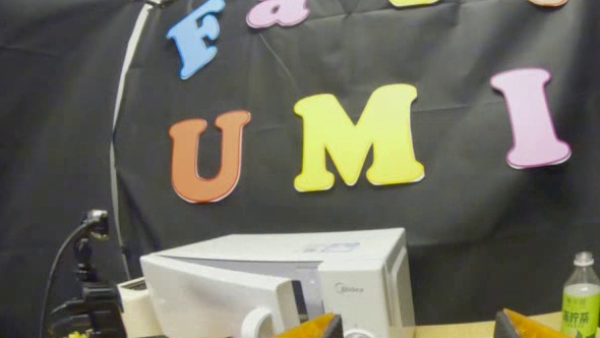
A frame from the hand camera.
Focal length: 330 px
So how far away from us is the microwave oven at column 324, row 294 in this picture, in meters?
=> about 0.370 m
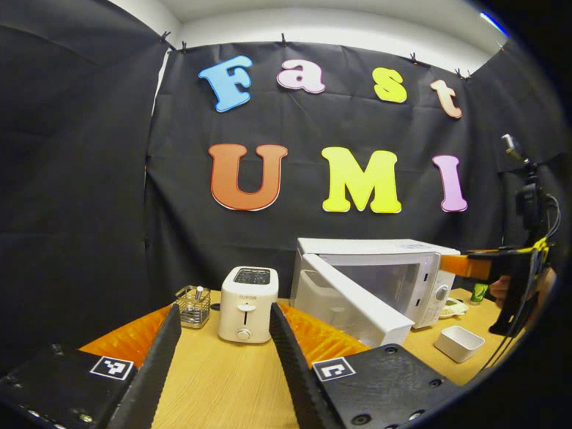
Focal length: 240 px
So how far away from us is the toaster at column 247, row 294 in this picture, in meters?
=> about 0.430 m
